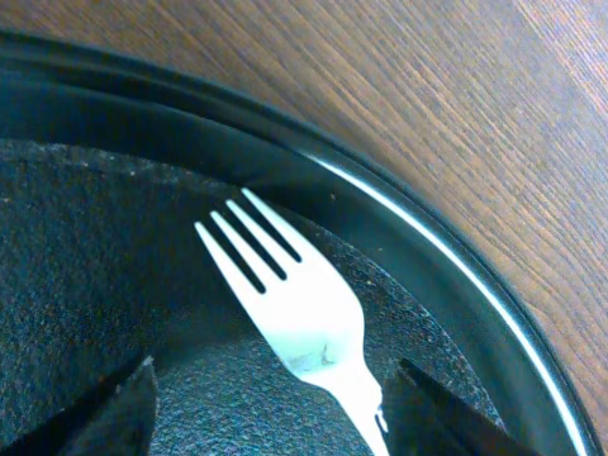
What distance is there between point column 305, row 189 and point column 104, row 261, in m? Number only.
0.053
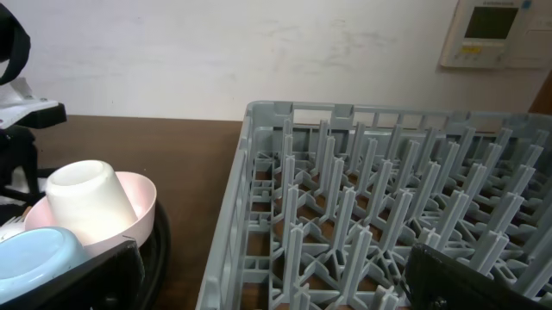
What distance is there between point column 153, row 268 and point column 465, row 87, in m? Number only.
0.655
